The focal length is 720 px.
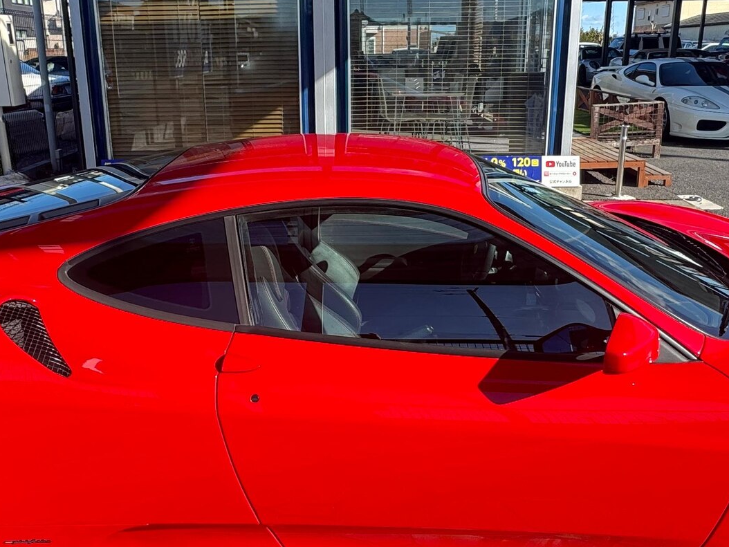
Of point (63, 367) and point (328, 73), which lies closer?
point (63, 367)

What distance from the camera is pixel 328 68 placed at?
24.2 ft

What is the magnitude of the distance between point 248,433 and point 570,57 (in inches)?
255

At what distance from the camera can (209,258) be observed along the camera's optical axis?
6.57 ft

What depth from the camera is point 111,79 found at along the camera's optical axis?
7469 mm

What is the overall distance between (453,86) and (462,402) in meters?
6.17

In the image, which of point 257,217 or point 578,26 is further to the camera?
point 578,26

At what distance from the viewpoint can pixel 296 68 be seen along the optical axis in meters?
7.42

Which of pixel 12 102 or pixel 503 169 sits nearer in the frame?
pixel 503 169

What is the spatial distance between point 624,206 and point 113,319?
2.50 metres

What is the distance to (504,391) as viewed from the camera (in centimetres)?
188

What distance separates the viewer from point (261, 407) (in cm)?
187

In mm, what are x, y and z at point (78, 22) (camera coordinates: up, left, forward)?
(2591, 2956, 7262)

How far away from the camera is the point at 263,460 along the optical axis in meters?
1.91

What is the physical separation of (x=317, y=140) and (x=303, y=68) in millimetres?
5094

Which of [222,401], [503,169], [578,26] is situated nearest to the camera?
[222,401]

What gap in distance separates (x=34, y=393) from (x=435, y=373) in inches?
41.2

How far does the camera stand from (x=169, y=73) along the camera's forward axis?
745 cm

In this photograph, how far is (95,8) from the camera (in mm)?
7212

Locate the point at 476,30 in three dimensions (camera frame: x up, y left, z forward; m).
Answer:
(2.50, -1.14, 7.35)

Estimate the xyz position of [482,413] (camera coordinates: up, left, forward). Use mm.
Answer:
(-357, -298, 1875)

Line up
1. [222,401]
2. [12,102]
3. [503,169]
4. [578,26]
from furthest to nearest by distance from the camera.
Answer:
[12,102] → [578,26] → [503,169] → [222,401]

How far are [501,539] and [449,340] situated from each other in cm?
57
